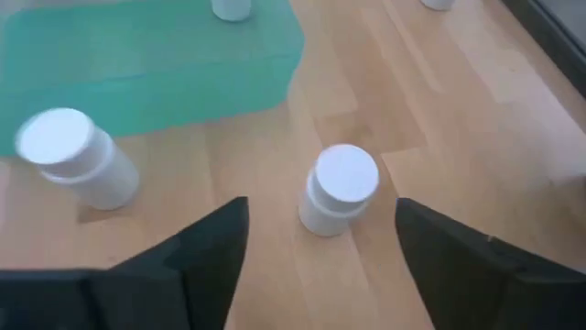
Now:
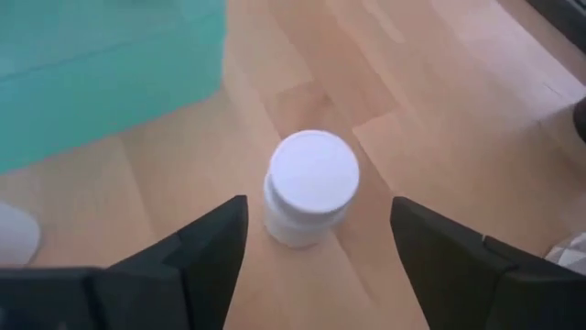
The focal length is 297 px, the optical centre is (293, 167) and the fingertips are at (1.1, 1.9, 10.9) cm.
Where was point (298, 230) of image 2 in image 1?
[325, 215]
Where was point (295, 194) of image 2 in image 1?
[330, 184]
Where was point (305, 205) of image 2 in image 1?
[335, 194]
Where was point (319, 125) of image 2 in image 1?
[356, 145]
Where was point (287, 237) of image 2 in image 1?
[313, 225]
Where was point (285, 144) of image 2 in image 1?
[329, 150]
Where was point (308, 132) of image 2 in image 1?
[346, 146]
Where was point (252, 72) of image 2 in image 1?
[310, 96]
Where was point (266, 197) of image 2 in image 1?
[308, 187]
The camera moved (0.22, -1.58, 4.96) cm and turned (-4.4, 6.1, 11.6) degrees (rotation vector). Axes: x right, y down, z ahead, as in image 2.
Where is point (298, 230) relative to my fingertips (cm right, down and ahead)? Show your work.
In image 1: (325, 215)
Lens distortion: small
Without the rotation = (325, 215) rotated by (4.4, -6.1, -11.6) degrees = (300, 188)
Disparity in y = 188 - 230 = -42 px
Pixels from centre = 188 - 167 = 21 px
Depth = (focal length * move down - pixels from centre * move ahead) / disparity = (297 * (-1.58) - 21 * 4.96) / (-42) = (-469.26 - 104.16) / (-42) = -573.42 / (-42) = 13.7 cm
Right of the camera = (x - centre x) * depth / focal length = (298 - 293) * 13.7 / 297 = 0.2 cm
Down from the camera = (y - centre y) * depth / focal length = (230 - 167) * 13.7 / 297 = 2.9 cm
From the fingertips = (right, down, depth) - fingertips = (0.2, 2.9, 13.7) - (1.1, 1.9, 10.9) = (-0.9, 1.0, 2.8) cm
Between the fingers? no
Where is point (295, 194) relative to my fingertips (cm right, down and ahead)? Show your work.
In image 1: (330, 184)
Lens distortion: small
Without the rotation = (330, 184) rotated by (4.4, -6.1, -11.6) degrees = (299, 157)
Disparity in y = 157 - 194 = -37 px
Pixels from centre = 157 - 167 = -10 px
Depth = (focal length * move down - pixels from centre * move ahead) / disparity = (297 * (-1.58) - (-10) * 4.96) / (-37) = (-469.26 - (-49.6)) / (-37) = -419.66 / (-37) = 11.3 cm
Right of the camera = (x - centre x) * depth / focal length = (295 - 293) * 11.3 / 297 = 0.1 cm
Down from the camera = (y - centre y) * depth / focal length = (194 - 167) * 11.3 / 297 = 1.0 cm
From the fingertips = (right, down, depth) - fingertips = (0.1, 1.0, 11.3) - (1.1, 1.9, 10.9) = (-1.0, -0.9, 0.4) cm
Between the fingers? maybe
